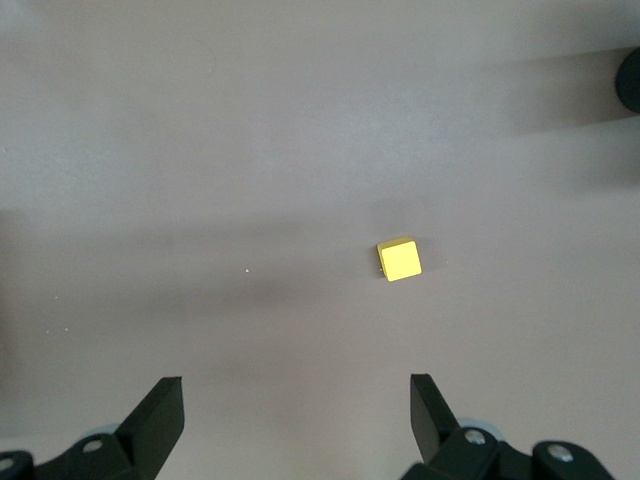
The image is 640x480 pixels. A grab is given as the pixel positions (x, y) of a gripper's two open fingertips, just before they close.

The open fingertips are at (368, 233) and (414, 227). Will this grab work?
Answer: No

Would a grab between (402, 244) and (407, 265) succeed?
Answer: No

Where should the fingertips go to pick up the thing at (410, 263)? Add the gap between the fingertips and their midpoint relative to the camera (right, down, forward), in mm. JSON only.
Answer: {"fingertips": [[374, 263], [420, 250]], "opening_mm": 71, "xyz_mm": [112, 23, 582]}

